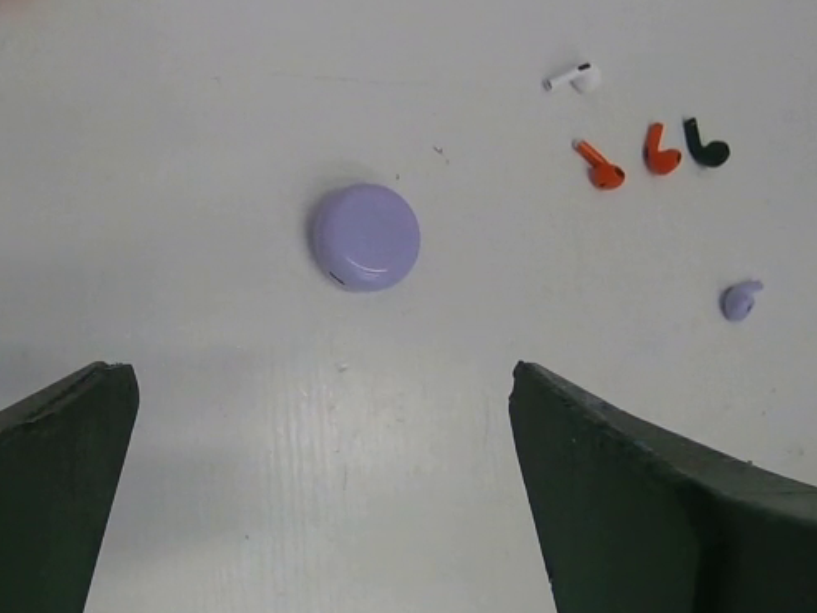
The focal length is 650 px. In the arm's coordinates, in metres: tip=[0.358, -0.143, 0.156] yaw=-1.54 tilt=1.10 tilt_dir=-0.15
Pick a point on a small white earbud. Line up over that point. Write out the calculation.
Small white earbud: pixel (584, 77)
Going straight down, the gripper lands at: (216, 398)
Gap right in the picture ≈ 0.190 m
Gap up in the picture ≈ 0.175 m
Picture right, in the arm's axes = (cos(yaw), sin(yaw)) = (cos(-1.54), sin(-1.54)) = (0.031, -1.000)
Picture up, in the arm's axes = (-sin(yaw), cos(yaw)) = (1.000, 0.031)
Move = gap right × picture right + gap up × picture up = 0.190 × (0.031, -1.000) + 0.175 × (1.000, 0.031) = (0.181, -0.185) m
Target = tip + move = (0.358, -0.143) + (0.181, -0.185) = (0.539, -0.328) m
Distance to move = √(0.181² + (-0.185)²) = 0.259 m
Lined up to begin with (within 0.02 m)? 0.259 ≥ 0.02, so no
